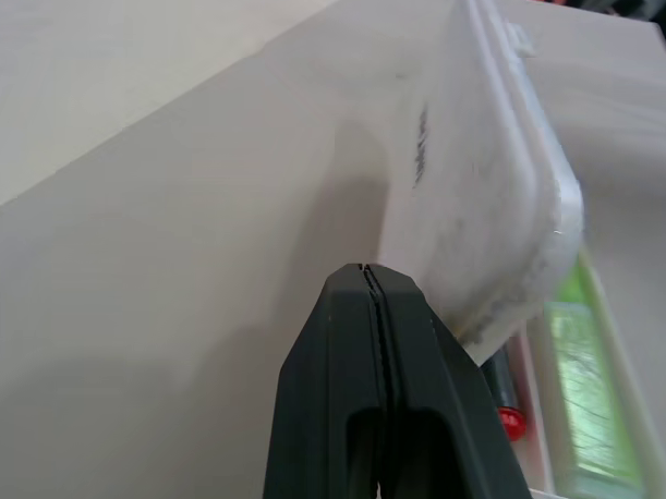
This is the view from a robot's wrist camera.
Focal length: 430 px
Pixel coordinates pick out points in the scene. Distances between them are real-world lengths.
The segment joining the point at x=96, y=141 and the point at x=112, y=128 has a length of 0.6 in.
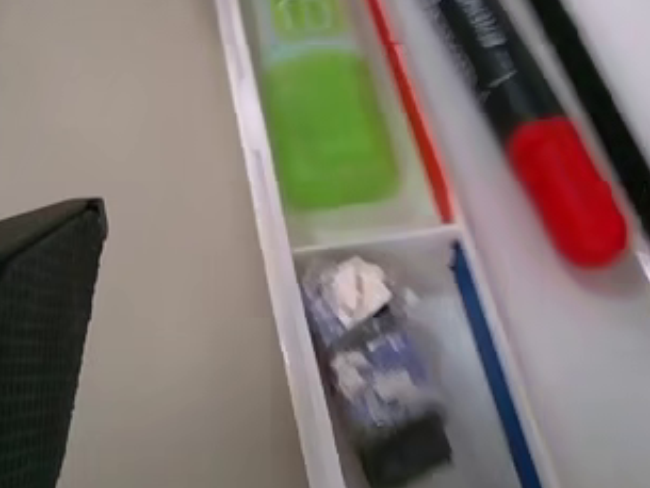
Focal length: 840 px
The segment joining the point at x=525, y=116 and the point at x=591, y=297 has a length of 1.8 in.
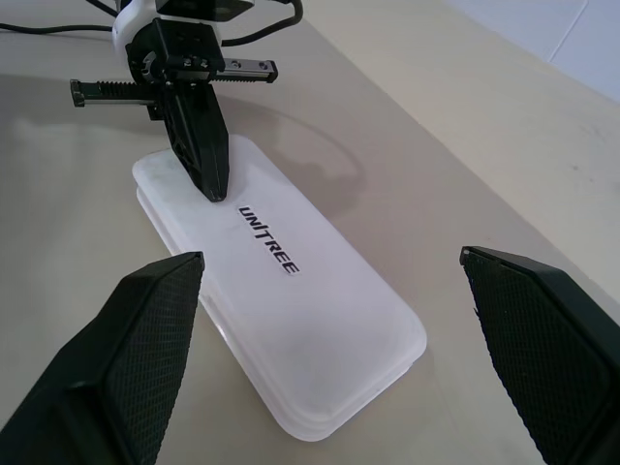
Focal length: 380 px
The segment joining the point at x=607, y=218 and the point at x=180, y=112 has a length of 14.7 in.
